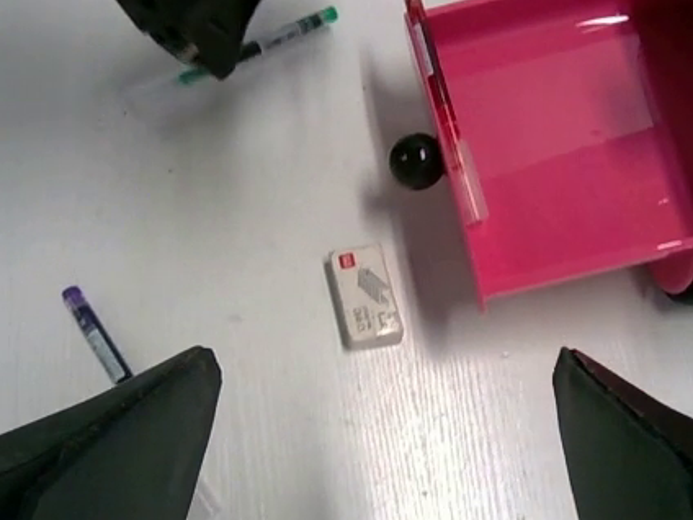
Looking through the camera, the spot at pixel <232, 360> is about 34.8 centimeters away.
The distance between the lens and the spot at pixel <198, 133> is 40.2 centimeters.
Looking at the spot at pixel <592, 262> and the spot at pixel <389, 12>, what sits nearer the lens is the spot at pixel <592, 262>.
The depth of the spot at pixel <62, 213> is 37.7 centimeters.
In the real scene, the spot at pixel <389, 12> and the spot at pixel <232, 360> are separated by 26.2 centimeters, point to point.
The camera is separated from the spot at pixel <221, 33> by 35.5 centimeters.
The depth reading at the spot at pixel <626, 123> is 34.4 centimeters.
